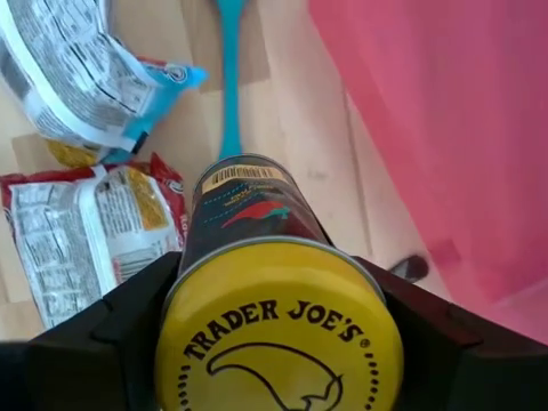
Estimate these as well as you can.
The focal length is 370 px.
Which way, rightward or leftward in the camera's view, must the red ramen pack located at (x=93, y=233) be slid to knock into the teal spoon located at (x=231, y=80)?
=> rightward
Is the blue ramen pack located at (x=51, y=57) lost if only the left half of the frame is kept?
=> no
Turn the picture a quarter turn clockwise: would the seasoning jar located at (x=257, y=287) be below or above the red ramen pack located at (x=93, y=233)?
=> below
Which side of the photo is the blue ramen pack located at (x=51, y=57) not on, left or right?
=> right
